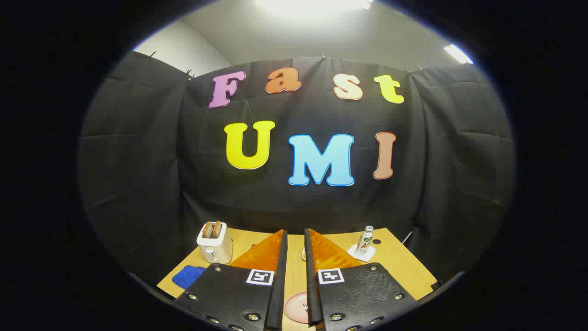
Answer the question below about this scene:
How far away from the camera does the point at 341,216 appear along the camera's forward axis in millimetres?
797

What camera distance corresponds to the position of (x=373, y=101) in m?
0.72

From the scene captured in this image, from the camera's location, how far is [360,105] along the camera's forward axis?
725 millimetres

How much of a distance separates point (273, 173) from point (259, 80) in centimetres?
62.7

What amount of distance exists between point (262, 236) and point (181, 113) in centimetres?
105.7

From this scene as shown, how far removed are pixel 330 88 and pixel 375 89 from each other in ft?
1.01

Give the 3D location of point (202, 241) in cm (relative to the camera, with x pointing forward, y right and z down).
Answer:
(42.7, -38.5, 33.5)

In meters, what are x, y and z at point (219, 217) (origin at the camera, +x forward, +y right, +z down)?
(0.780, -0.491, 0.349)

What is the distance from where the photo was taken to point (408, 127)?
2.396 feet

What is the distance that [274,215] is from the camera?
782 millimetres

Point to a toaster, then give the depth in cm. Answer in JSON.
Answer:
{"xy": [214, 242], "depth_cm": 45.0}

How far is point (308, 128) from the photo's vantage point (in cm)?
73.6

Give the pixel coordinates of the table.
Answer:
(404, 266)

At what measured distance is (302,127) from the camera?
28.93 inches

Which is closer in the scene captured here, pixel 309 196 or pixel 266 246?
pixel 266 246

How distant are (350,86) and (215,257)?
4.014 ft

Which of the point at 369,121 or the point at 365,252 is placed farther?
the point at 369,121

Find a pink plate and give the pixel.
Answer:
(296, 307)

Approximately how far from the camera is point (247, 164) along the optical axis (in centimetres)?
74.7
